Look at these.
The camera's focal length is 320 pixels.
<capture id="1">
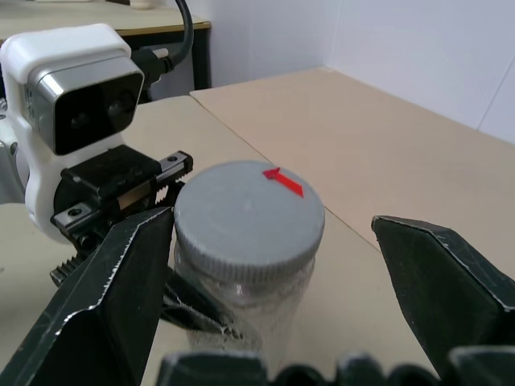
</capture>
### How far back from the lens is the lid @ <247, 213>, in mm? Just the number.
98

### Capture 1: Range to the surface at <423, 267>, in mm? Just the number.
75

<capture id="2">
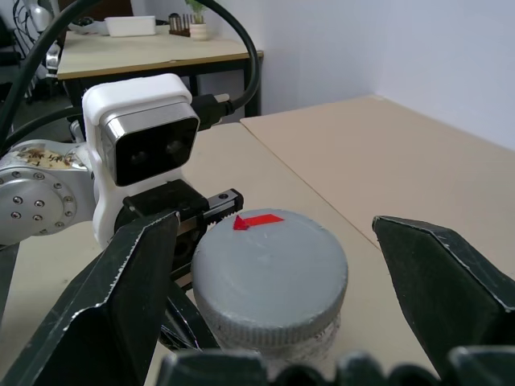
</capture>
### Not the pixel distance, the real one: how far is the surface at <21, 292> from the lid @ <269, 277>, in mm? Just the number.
343

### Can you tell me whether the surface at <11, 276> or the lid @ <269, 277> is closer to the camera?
lid @ <269, 277>

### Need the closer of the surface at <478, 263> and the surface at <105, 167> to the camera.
surface at <478, 263>

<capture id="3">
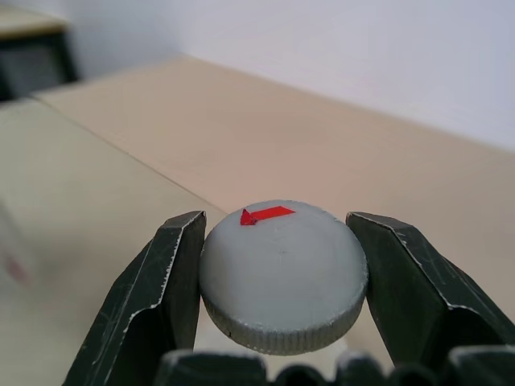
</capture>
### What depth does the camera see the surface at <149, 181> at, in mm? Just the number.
423

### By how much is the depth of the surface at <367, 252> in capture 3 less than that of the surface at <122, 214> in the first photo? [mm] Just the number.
67

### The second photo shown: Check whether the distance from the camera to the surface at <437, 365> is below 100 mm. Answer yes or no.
yes

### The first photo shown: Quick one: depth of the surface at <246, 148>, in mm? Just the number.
496

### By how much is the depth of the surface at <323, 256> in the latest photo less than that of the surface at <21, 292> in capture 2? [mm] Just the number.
232

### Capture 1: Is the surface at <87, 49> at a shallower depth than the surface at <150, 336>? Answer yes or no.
no

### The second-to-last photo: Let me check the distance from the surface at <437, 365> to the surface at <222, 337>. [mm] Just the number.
53

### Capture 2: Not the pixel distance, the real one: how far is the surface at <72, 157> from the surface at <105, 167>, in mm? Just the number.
81

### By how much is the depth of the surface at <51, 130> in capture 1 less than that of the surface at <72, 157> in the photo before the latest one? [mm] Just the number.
86

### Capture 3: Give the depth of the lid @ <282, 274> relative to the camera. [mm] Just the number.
81

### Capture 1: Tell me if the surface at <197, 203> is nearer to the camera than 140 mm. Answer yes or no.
yes

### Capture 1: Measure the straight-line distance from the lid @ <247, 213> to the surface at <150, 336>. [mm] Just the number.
43

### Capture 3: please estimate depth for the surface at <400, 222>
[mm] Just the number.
80

